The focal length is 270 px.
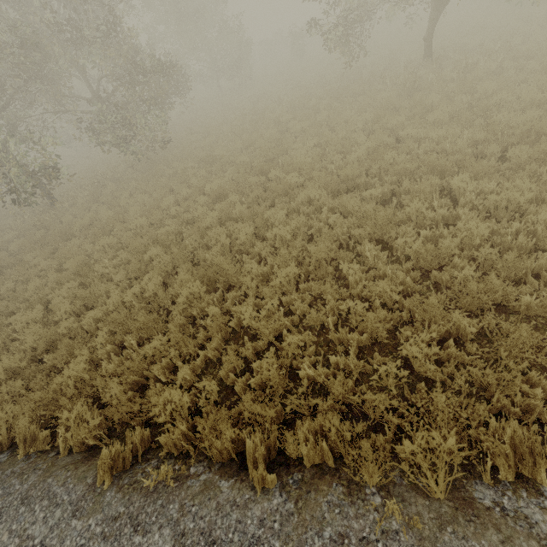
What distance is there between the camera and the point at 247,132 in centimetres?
1488

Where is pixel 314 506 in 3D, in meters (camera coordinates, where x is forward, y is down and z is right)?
(2.87, 2.44, 0.43)

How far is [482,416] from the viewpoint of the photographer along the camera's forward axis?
121 inches

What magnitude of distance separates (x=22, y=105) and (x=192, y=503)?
22.4 metres

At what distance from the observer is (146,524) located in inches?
124

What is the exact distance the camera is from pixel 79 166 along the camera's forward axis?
22.1m

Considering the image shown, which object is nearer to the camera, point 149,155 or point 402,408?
point 402,408

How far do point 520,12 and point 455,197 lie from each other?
16909mm

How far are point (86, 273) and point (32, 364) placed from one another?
276 cm

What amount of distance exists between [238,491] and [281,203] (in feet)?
21.8

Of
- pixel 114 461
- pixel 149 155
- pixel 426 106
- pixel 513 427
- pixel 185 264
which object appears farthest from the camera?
pixel 149 155

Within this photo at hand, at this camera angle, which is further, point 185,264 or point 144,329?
point 185,264

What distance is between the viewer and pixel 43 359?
6.71m

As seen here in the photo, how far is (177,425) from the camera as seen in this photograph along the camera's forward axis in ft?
13.4

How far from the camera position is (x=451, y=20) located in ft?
62.8

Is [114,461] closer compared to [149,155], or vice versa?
[114,461]

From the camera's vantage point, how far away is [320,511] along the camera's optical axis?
281cm

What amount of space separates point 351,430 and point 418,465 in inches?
30.1

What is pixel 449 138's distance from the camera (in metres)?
7.24

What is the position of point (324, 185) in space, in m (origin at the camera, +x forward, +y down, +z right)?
(8.04, -2.60, 1.49)

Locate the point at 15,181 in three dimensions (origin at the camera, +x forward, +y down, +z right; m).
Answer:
(10.73, -3.60, -10.11)

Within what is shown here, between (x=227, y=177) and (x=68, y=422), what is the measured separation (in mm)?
9032

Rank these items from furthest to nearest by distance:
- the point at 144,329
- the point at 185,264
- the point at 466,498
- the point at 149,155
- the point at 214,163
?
1. the point at 149,155
2. the point at 214,163
3. the point at 185,264
4. the point at 144,329
5. the point at 466,498
